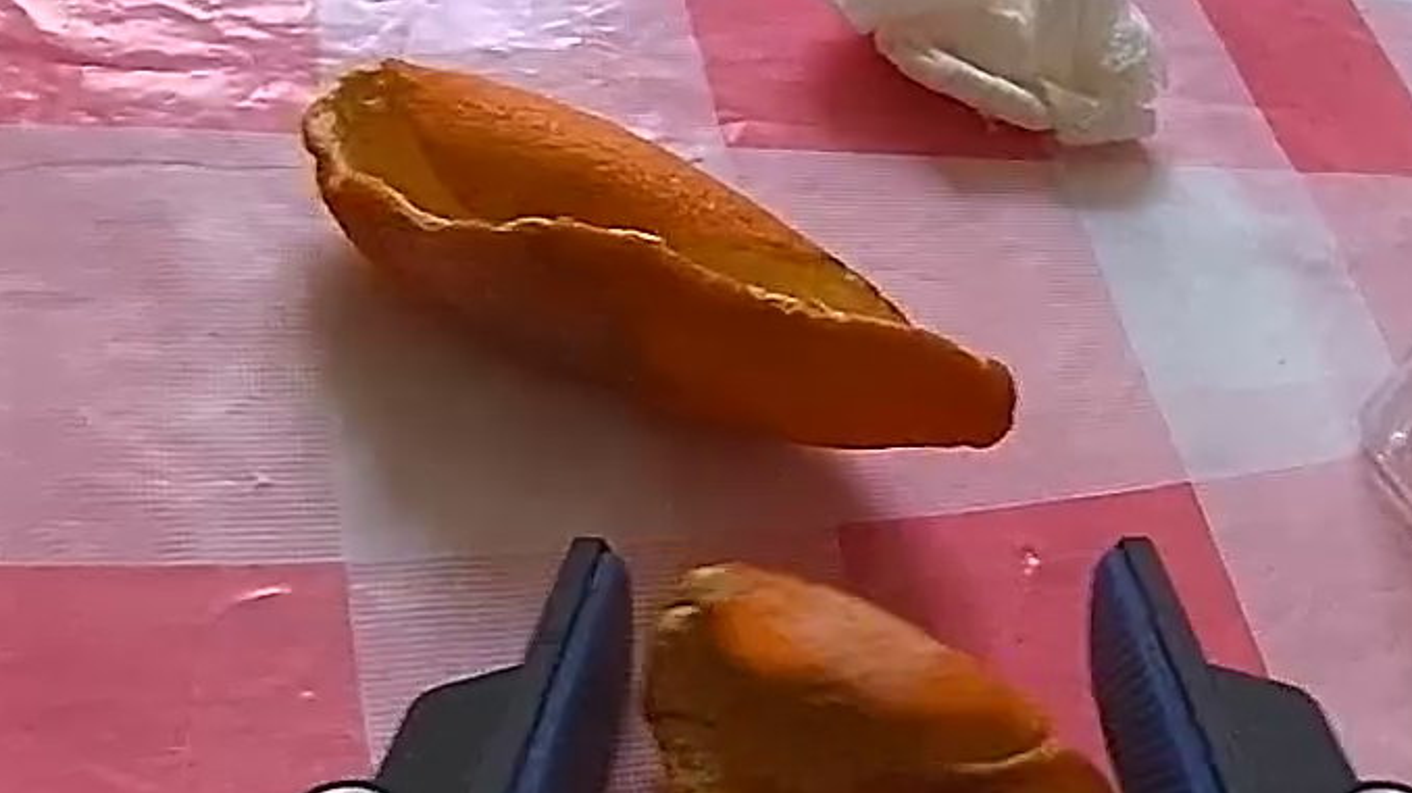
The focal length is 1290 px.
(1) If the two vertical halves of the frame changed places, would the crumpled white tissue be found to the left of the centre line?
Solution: yes
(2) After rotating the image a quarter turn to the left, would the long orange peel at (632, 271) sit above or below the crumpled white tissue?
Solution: below
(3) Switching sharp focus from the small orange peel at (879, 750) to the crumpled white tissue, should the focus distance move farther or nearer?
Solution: farther
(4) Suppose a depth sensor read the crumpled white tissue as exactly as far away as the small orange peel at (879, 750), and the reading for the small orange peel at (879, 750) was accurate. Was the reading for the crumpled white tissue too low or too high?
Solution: too low
